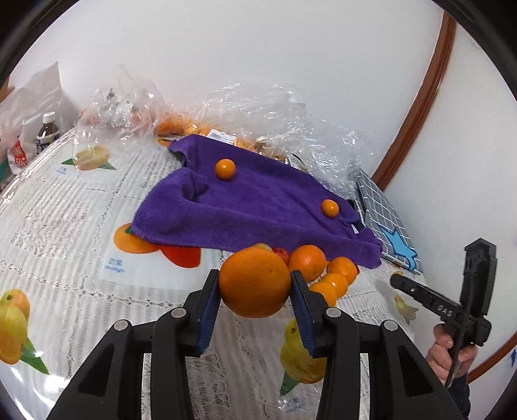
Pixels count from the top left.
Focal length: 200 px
Q: Thinking about the large orange at (254, 276), would the purple towel at (270, 203) need to go farther away from the camera or closer to the camera to end up in the same spot?
A: closer
Q: Given a maximum jaw aperture of 9 centimetres, is the large orange at (254, 276) narrow enough to be grasped between the jaws?
A: yes
Q: As seen in the frame, should the purple towel at (270, 203) be carried up or down to reach the large orange at (254, 276)?
A: down
